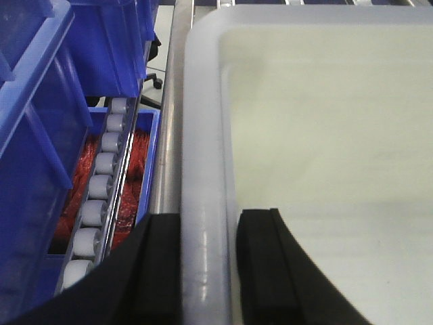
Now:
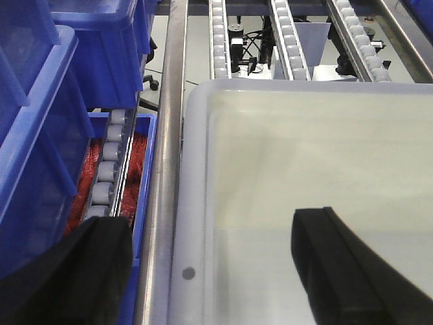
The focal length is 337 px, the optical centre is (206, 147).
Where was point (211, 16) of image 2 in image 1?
[219, 3]
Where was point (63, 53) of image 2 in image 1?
[57, 26]
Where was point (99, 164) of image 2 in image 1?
[97, 156]
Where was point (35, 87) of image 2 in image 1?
[23, 61]
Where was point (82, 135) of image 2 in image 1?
[78, 123]
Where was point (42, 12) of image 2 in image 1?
out of view
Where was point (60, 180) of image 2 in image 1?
[53, 170]
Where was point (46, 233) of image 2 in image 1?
[35, 229]
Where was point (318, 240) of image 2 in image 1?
on the gripper
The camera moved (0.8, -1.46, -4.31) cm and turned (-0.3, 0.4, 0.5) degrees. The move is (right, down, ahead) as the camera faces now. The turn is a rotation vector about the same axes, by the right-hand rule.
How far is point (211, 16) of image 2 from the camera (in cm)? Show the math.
Same point in image 1: (219, 3)
Lens distortion: small
Without the rotation = (219, 3) rotated by (0.3, -0.4, -0.5) degrees = (215, 1)
Shift in y = 1 − 16 = -15 px
Pixels from centre = 1 − 147 = -146 px
Depth = (focal length × move down − pixels from centre × move ahead) ÷ shift = (337 × (-1.46) − (-146) × (-4.31)) ÷ (-15) = (-492.02 − 629.26) ÷ (-15) = -1121.28 ÷ (-15) = 74.8 cm
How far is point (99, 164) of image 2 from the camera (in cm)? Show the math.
Same point in image 1: (97, 156)
Lens distortion: small
Without the rotation = (97, 156) rotated by (0.3, -0.4, -0.5) degrees = (94, 155)
Shift in y = 155 − 164 = -9 px, too small to triangulate
Estimated depth ≈ 50.7 cm
